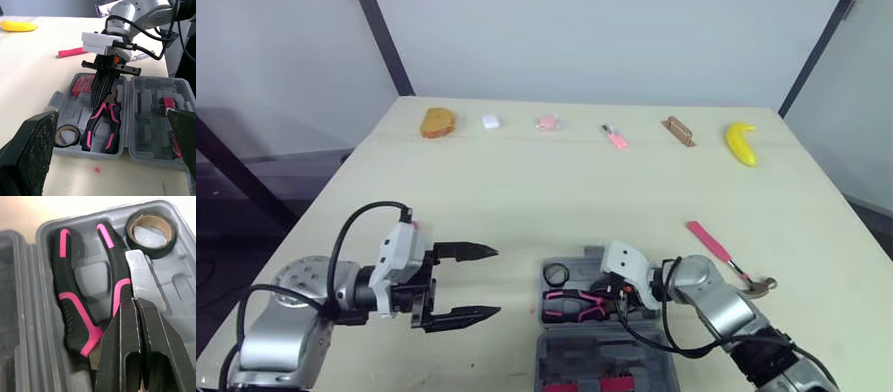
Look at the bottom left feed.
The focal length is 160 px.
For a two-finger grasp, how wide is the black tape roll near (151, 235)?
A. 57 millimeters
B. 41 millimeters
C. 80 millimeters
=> B
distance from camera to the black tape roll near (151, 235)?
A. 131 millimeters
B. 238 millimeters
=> A
